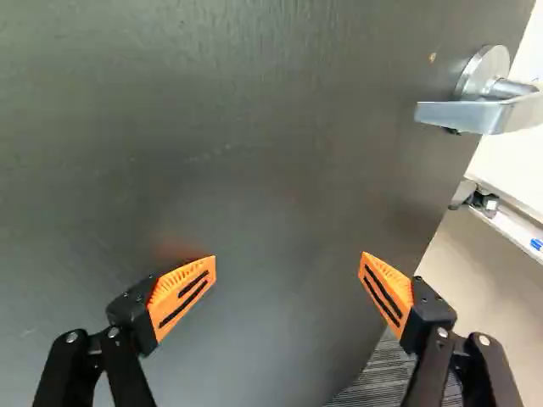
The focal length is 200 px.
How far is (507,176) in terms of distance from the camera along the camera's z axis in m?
0.547

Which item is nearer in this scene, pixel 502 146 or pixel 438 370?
pixel 438 370

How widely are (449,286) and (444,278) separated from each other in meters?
0.036

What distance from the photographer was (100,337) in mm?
103

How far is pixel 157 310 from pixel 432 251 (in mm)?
1187

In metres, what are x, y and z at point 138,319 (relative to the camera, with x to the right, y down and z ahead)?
(-0.073, 0.057, 0.106)

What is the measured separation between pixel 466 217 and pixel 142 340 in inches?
42.20

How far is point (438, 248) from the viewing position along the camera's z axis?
93.8 cm

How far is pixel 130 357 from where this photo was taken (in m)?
0.090

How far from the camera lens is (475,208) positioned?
58.5cm

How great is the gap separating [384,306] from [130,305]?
0.160 metres

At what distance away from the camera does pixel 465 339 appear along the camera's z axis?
104 mm

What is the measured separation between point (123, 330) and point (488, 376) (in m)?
0.168

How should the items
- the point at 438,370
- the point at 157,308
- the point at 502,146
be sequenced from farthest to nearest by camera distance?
the point at 502,146, the point at 157,308, the point at 438,370

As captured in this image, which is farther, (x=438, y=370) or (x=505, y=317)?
(x=505, y=317)

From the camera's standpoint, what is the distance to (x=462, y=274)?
2.701ft

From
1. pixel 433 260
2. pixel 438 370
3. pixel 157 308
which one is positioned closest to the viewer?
pixel 438 370

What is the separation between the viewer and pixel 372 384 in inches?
30.92

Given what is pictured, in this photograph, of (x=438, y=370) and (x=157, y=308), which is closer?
(x=438, y=370)

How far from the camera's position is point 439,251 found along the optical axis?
3.072ft

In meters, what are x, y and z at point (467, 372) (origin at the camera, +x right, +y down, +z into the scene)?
(0.096, 0.082, 0.099)

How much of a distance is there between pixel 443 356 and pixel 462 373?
0.100 feet

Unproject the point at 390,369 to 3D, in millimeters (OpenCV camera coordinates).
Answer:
(465, 649, 822)
